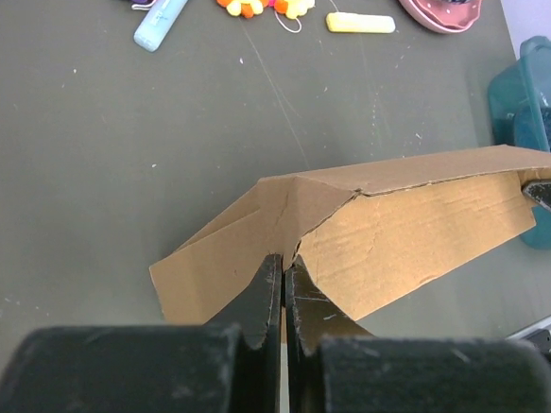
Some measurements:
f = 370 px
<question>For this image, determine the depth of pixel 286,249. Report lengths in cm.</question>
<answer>13.8 cm</answer>
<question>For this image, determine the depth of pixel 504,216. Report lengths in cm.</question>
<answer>28.1 cm</answer>
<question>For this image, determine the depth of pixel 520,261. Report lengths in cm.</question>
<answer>58.3 cm</answer>
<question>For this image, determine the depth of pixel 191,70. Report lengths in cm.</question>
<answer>38.5 cm</answer>
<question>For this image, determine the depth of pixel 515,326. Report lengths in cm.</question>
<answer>54.6 cm</answer>
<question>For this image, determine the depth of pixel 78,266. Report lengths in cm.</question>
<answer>30.4 cm</answer>
